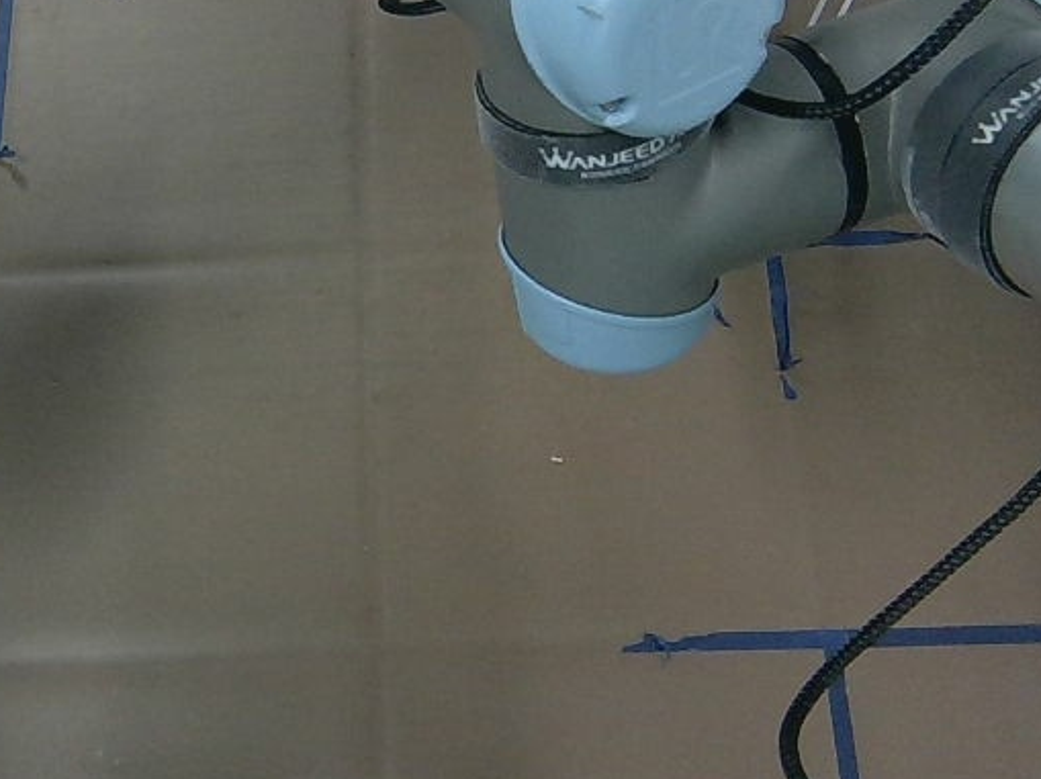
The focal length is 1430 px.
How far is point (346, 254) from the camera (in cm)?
89.0
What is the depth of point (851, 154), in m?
0.487
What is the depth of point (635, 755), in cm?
75.8
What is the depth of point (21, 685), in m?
0.789
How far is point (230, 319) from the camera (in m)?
0.872
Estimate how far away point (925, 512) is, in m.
0.807
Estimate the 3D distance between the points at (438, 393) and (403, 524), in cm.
8.1
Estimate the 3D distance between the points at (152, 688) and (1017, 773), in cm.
45.8
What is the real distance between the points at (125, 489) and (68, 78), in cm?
28.7
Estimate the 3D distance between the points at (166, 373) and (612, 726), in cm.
32.5
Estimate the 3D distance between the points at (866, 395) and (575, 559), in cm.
19.9
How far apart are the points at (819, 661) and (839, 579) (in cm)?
4.7
